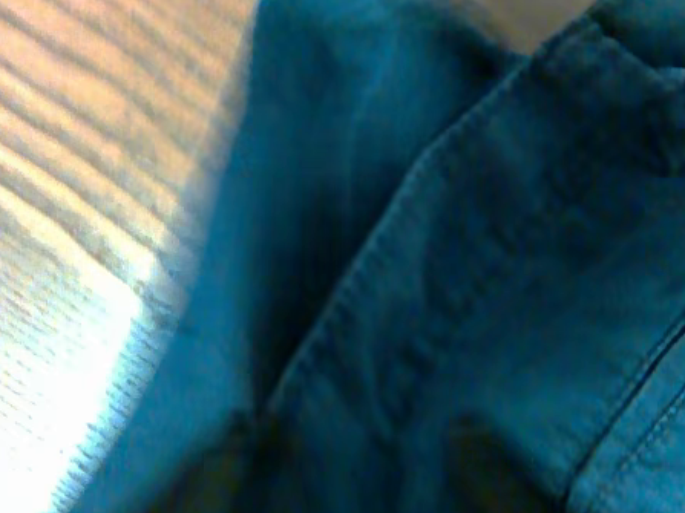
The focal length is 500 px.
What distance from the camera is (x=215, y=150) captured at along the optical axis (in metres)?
0.153

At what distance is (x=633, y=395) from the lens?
0.485 ft

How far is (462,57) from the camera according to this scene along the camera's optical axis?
5.79 inches

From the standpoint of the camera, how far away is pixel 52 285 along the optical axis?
155 mm

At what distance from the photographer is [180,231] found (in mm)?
155

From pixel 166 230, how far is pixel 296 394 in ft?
0.211

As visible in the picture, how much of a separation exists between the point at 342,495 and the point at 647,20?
6.81 inches

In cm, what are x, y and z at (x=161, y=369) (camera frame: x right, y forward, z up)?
(-5.7, 15.8, -3.6)

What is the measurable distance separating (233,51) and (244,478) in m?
0.123

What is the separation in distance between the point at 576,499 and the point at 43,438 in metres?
0.168

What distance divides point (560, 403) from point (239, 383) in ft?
0.322

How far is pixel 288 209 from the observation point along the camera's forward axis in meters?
0.150

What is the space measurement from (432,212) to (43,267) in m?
0.121

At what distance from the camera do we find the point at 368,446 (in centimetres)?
15.6

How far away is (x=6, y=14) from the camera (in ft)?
0.486

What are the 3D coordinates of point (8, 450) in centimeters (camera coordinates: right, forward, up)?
(-10.6, 15.9, -6.2)

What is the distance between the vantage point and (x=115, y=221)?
154 mm

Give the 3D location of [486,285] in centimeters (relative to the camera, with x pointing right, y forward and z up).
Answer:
(4.4, 15.2, -0.9)
